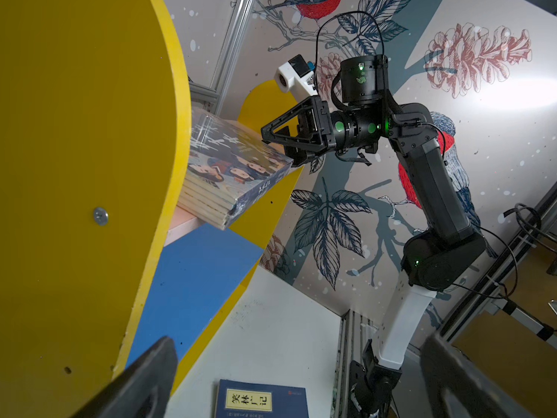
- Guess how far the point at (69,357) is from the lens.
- approx. 20.3 cm
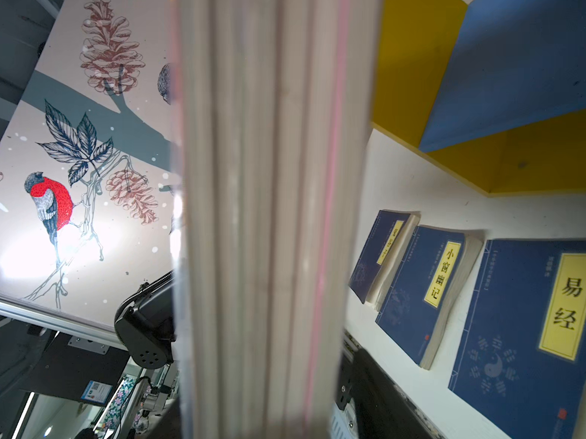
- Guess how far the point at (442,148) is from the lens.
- approx. 30.1 cm
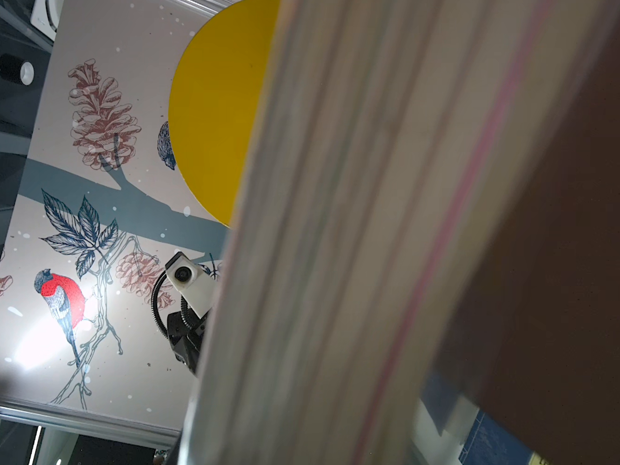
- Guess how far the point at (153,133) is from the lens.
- approx. 71.7 cm
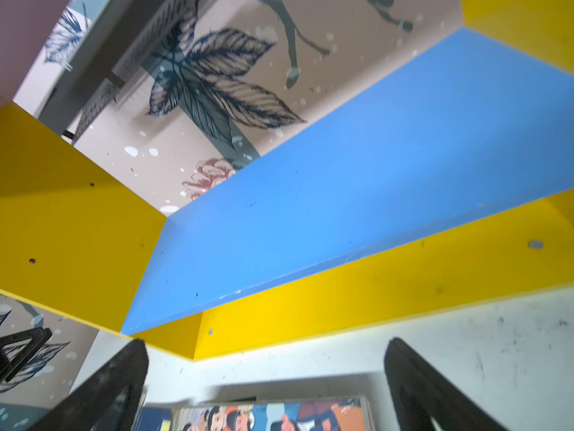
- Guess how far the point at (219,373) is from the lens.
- approx. 36.3 cm
